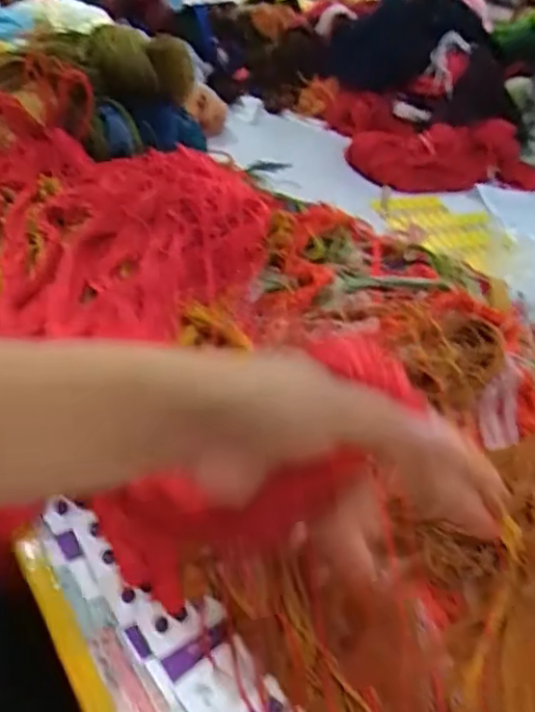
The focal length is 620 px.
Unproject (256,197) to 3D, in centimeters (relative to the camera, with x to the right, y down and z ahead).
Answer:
(-1.1, -15.8, 63.4)

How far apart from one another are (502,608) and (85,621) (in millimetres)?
255

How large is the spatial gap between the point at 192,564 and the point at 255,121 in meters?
0.79

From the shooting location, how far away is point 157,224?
0.59m

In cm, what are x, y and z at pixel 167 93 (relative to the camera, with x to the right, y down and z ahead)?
(-12.3, -31.8, 77.3)

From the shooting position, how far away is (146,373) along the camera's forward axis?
0.27m

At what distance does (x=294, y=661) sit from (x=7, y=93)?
695mm

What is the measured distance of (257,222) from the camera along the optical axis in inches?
24.02

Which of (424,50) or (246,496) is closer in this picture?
(246,496)

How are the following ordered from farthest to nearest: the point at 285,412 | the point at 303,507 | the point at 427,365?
the point at 427,365, the point at 303,507, the point at 285,412

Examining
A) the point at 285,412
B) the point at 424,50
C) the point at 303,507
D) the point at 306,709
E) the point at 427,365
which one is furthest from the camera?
the point at 424,50

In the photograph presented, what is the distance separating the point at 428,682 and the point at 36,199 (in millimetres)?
596

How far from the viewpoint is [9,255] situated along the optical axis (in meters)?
0.63

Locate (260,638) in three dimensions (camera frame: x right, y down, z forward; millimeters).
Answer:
(-4, 173, 368)

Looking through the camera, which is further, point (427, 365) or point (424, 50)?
point (424, 50)

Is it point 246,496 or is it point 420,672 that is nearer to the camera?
point 246,496

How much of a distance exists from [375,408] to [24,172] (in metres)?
0.61

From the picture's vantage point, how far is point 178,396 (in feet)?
0.86

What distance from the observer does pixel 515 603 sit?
0.37m

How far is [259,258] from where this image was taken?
597mm

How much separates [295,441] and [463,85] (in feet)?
2.79

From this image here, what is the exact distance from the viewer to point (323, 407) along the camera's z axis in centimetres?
26.3

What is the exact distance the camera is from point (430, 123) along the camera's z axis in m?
0.95
